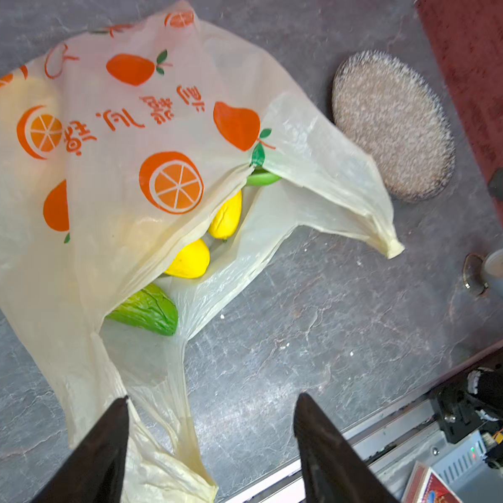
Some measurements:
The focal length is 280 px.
Would a small pan to the left move the plastic bag seen at (141, 105) closer to the edge of the picture?
=> no
With 12 o'clock as straight ahead, which is closer to the direction of the plastic bag seen at (141, 105) for a viewer at the camera looking where it looks: 3 o'clock or 9 o'clock?
=> 9 o'clock
